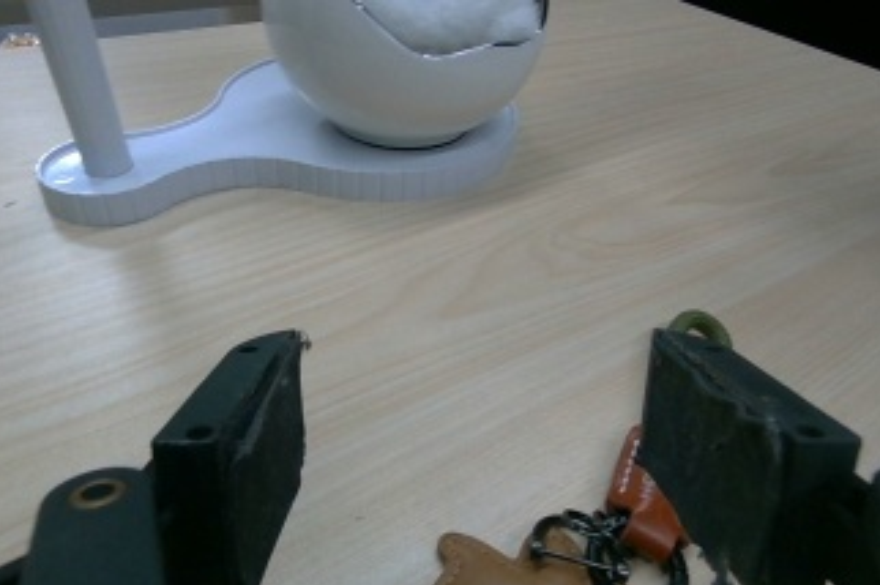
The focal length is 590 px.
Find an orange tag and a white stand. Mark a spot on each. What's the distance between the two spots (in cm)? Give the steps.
Orange tag: at (654, 534), depth: about 15.3 cm
White stand: at (258, 143), depth: about 28.5 cm
Gap in the image plane: about 19.9 cm
Depth gap = 28.5 - 15.3 = 13.2 cm
Total distance = sqrt(gap in the image plane^2 + depth gap^2) = sqrt(19.9^2 + 13.2^2) = 23.9 cm
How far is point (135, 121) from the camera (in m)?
0.320
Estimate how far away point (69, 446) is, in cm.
17.1
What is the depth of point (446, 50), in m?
0.253
